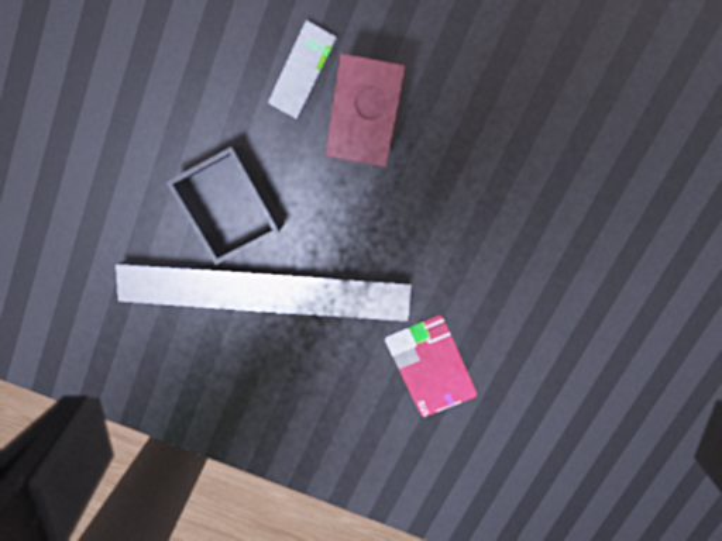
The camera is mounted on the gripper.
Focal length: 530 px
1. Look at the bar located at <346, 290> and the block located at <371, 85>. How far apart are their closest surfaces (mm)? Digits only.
98
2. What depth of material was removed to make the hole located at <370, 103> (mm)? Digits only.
4
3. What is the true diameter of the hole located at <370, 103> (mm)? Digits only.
21
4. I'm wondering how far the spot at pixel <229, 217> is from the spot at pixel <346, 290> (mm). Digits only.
114
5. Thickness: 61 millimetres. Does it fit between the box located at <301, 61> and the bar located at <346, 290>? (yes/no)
yes
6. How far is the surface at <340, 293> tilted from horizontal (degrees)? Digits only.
0
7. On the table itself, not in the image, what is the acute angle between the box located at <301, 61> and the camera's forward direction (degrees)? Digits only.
25
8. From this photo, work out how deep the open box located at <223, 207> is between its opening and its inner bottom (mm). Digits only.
32
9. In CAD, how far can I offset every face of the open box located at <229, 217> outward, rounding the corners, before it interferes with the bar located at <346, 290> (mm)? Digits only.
11
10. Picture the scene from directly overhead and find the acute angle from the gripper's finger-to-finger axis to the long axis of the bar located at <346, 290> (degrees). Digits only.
3
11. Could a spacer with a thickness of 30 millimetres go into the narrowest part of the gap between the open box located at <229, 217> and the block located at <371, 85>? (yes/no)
yes
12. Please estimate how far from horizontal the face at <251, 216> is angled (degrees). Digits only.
0
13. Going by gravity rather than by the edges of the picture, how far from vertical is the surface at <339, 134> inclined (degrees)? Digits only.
90
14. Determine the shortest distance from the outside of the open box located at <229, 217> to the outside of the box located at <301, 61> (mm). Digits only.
40
